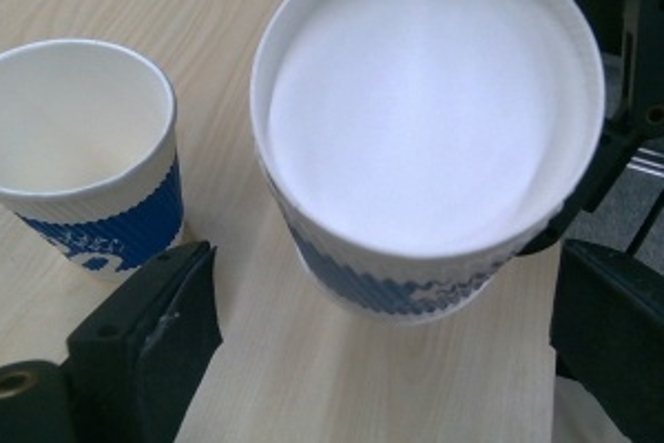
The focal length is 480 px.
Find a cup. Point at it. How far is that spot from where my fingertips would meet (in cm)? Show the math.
Where the fingertips would meet: at (380, 271), depth: about 11.4 cm
Cup: at (60, 114), depth: about 21.3 cm
Forward = object depth - fingertip depth = 21.3 - 11.4 = 9.9 cm
Right of the fingertips: about -13.4 cm
Down from the fingertips: about -6.3 cm
Distance = sqrt(forward^2 + right^2 + down^2) = sqrt(9.9^2 + (-13.4)^2 + (-6.3)^2) = 17.8 cm
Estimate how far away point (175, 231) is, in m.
0.236
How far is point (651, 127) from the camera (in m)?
0.104
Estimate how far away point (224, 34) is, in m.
0.340
